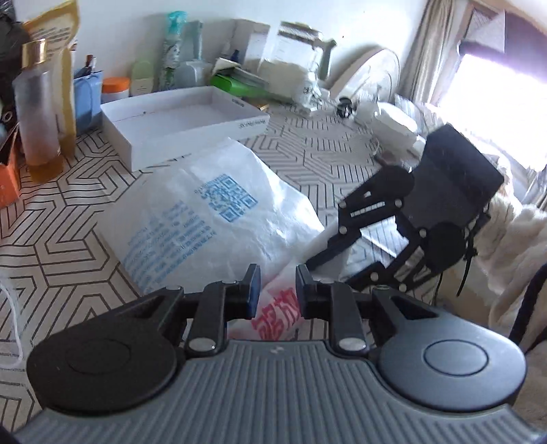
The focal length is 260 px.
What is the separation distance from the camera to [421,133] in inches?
71.72

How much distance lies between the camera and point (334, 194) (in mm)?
383

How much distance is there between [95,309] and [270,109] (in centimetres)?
57.6

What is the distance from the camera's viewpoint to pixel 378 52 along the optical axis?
1.27 meters

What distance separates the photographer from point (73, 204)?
224 millimetres

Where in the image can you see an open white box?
[178, 130]

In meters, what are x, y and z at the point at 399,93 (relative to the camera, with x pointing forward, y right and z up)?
(2.385, 1.378, 1.319)

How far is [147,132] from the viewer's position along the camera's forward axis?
1.224ft

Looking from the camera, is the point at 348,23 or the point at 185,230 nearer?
the point at 185,230

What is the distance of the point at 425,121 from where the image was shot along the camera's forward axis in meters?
1.90

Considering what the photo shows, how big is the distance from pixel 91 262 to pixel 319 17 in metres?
1.09

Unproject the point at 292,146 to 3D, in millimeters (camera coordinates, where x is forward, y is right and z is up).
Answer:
(471, 31, 124)

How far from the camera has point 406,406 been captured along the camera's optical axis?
34 mm

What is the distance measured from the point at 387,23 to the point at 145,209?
1.96m

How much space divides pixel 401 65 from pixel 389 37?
857mm

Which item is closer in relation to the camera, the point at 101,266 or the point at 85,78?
the point at 101,266

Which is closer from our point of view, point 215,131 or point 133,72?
point 215,131

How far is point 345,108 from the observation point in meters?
0.72
